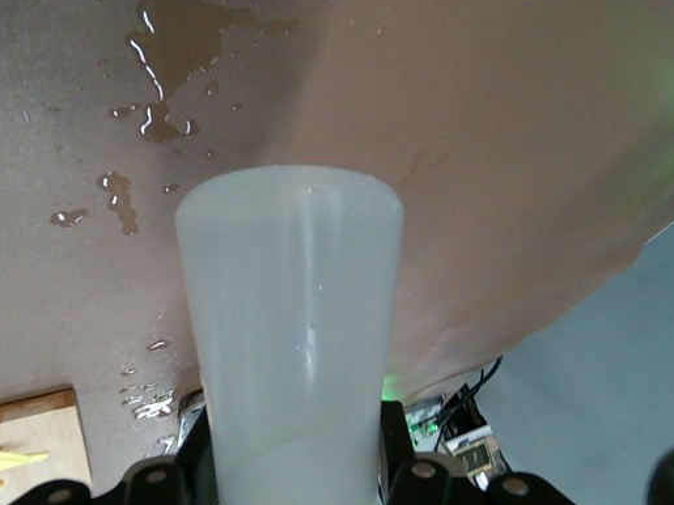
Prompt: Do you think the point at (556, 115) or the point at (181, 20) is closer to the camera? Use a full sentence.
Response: In the comparison between the point at (556, 115) and the point at (181, 20), the closer to the camera is the point at (181, 20).

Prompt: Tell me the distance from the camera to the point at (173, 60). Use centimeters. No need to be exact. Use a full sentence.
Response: The distance between the camera and the point at (173, 60) comes out to 21 centimetres.

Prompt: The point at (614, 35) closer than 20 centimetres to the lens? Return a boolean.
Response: False

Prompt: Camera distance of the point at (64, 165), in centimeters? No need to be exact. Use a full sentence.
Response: The scene depth at the point at (64, 165) is 24 centimetres.

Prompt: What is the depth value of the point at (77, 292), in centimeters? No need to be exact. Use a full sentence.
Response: The scene depth at the point at (77, 292) is 33 centimetres.

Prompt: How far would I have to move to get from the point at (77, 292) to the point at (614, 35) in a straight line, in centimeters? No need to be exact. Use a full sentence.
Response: The point at (77, 292) and the point at (614, 35) sit about 38 centimetres from each other.

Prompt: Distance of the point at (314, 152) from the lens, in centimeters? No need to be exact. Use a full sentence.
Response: The depth of the point at (314, 152) is 30 centimetres.

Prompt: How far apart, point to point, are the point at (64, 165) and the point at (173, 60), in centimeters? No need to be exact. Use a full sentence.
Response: As the crow flies, the point at (64, 165) to the point at (173, 60) is 8 centimetres.

